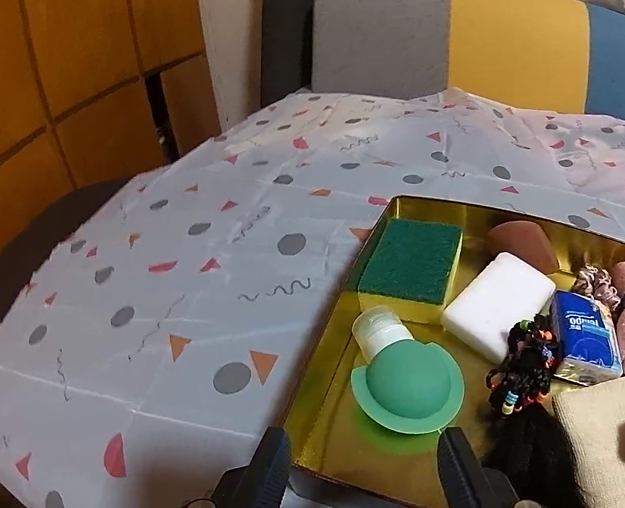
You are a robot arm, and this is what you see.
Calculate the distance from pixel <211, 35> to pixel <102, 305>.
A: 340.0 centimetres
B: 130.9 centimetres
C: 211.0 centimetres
B
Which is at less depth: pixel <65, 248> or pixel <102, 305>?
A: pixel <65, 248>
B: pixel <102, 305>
B
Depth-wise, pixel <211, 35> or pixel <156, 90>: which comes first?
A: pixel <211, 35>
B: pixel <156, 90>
B
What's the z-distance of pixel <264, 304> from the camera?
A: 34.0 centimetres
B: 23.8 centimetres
A
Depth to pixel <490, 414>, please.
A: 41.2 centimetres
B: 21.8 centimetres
B
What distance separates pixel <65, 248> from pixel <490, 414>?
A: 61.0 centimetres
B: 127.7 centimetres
A
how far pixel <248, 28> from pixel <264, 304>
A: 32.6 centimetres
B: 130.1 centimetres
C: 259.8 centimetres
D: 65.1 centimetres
B
